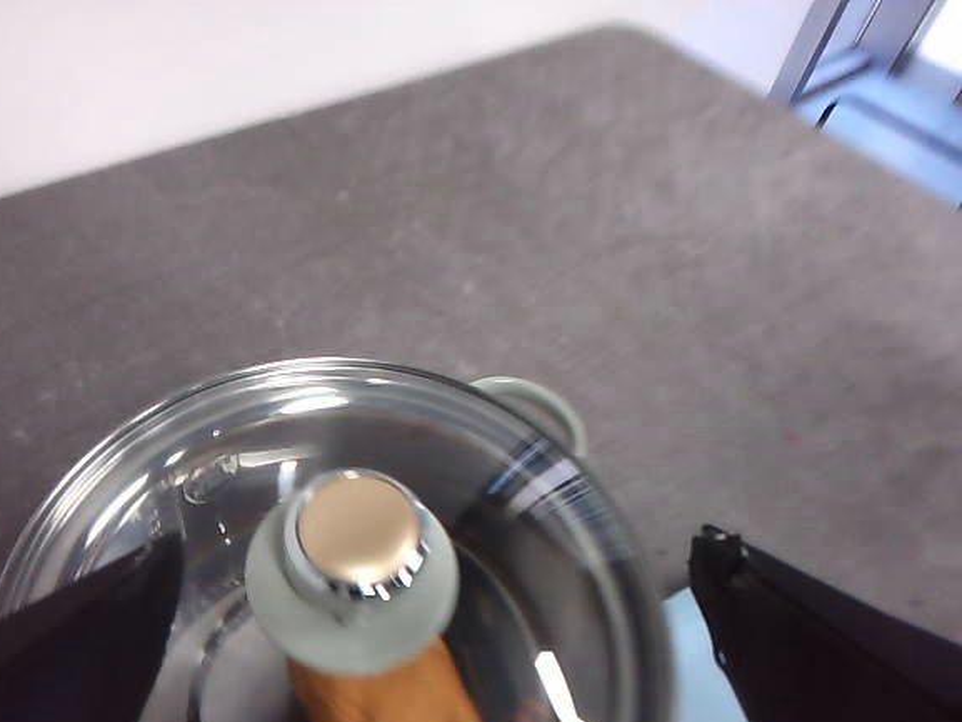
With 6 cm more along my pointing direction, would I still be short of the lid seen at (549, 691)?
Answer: yes
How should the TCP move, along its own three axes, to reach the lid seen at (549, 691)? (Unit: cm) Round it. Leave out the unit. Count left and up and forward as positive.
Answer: (-5, -16, 15)
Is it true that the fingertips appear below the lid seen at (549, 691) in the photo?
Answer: no
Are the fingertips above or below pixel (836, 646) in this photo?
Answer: above
